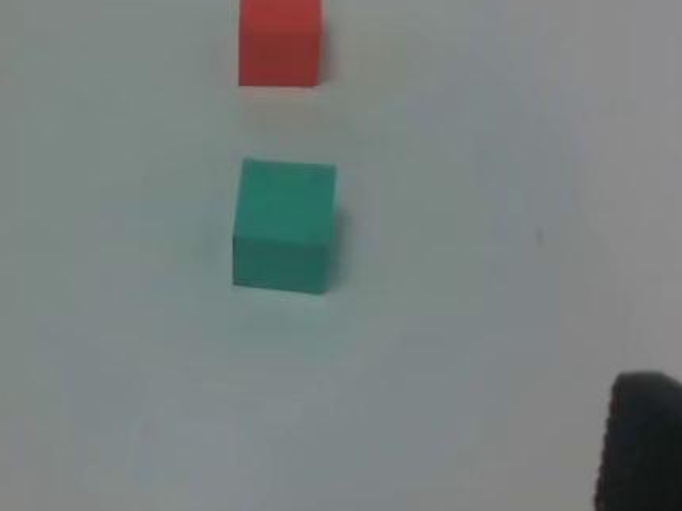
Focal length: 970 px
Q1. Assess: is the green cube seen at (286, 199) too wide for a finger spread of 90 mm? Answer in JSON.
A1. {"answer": false}

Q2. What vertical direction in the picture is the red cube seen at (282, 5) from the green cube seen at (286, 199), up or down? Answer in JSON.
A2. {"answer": "up"}

